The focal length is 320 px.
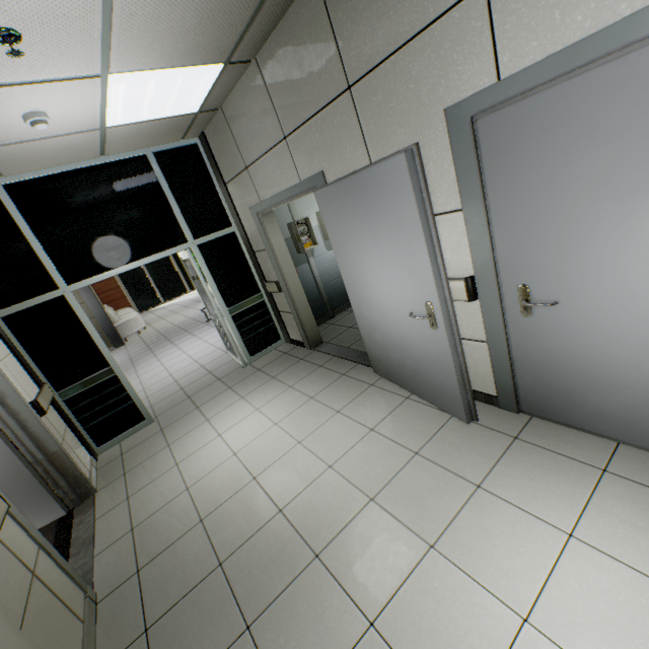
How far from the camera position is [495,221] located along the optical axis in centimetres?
197

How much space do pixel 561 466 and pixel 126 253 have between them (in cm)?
492

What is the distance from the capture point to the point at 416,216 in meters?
2.02

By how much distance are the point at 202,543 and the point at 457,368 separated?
2299mm

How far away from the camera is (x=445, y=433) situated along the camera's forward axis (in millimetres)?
2582

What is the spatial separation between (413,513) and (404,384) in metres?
1.29

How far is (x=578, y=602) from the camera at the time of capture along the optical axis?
57.0 inches

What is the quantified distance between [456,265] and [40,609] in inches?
127

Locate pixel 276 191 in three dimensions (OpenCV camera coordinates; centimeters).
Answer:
(-55, -151, 368)

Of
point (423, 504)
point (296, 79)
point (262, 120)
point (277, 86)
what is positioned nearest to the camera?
point (423, 504)

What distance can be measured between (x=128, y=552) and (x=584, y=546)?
3102 mm

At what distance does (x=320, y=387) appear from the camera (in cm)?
386

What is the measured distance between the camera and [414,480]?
2.29m

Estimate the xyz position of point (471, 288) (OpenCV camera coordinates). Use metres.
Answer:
(1.03, -0.25, 2.28)

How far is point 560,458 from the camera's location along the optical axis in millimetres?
2074

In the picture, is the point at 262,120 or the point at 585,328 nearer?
the point at 585,328

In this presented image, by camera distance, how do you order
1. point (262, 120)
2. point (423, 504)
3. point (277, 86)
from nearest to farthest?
point (423, 504)
point (277, 86)
point (262, 120)

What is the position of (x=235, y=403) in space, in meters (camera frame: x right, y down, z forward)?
(-1.16, 1.03, 4.23)

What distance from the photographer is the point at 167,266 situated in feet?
53.9

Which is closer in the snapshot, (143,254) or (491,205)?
(491,205)

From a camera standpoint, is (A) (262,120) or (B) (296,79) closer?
(B) (296,79)

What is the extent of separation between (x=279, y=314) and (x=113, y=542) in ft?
11.1

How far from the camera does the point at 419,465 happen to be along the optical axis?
2389mm
